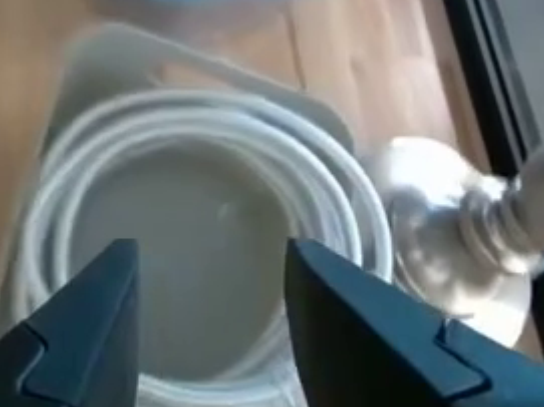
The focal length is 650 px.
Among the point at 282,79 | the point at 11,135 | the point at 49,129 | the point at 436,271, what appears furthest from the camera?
the point at 282,79

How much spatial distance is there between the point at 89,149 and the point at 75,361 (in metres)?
0.218

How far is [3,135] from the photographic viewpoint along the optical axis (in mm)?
312

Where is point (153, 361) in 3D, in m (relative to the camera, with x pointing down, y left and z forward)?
(0.076, 0.057, 0.313)

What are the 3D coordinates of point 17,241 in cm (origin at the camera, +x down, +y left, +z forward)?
(1.6, 10.5, 25.9)

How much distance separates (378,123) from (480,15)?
0.132 meters

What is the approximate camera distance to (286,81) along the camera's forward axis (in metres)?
0.410

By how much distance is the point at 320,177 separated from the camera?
27.6cm

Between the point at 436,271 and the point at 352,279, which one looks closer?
the point at 352,279

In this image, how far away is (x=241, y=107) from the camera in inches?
11.45

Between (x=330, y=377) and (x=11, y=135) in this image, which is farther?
(x=11, y=135)

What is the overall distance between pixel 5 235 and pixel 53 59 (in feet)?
0.336

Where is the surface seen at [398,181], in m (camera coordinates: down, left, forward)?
(-0.013, -0.068, 0.378)

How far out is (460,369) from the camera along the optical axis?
6.9cm

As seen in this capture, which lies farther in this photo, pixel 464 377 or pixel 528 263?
pixel 528 263

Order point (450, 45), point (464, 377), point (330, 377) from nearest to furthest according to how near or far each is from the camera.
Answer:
point (464, 377)
point (330, 377)
point (450, 45)

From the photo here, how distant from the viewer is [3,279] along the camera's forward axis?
0.283 m

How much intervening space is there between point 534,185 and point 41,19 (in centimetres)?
25.8

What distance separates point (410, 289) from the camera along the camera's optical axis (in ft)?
1.166

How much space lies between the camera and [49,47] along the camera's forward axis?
0.339m

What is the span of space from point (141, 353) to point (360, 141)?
0.196m

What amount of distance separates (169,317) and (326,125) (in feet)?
0.395

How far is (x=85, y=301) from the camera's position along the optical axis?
0.257 feet
